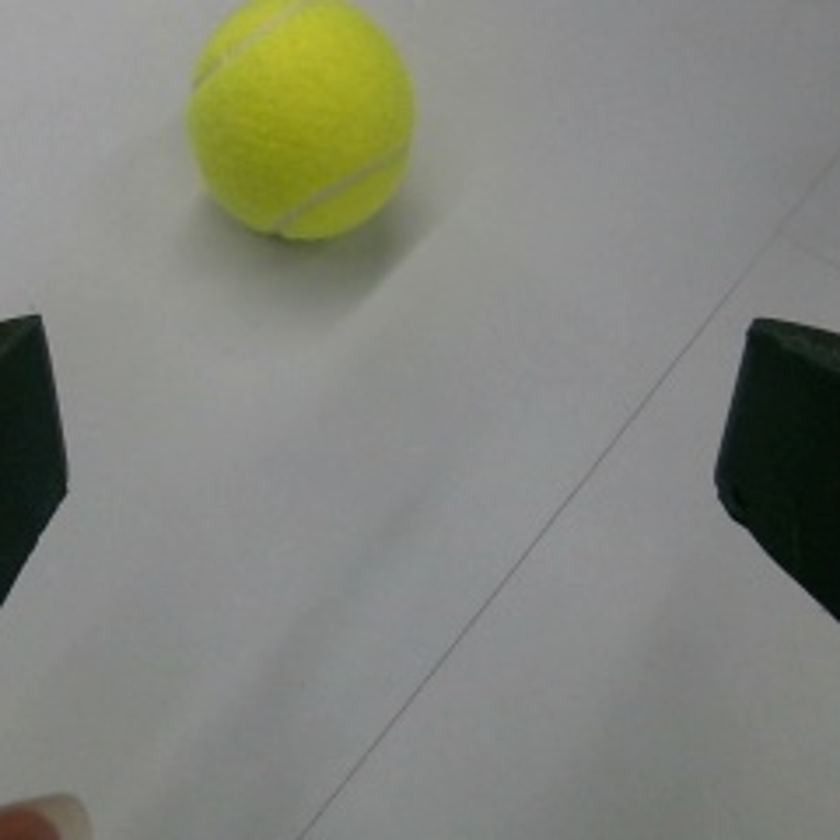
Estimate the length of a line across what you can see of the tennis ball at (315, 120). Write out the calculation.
Physical size ≈ 6.3 cm
Opposite edges: (187, 120), (414, 120)
Size in pixels = 414 − 187 = 227 px
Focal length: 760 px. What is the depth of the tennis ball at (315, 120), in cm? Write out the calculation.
Distance = focal length × physical size ÷ size in pixels = 760 × 6.3 ÷ 227 = 21.1 cm
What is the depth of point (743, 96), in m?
0.287
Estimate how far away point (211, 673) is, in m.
0.181
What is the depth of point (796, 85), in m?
0.291
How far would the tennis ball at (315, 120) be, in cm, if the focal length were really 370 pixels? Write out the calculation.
Distance = focal length × physical size ÷ size in pixels = 370 × 6.3 ÷ 227 = 10.3 cm
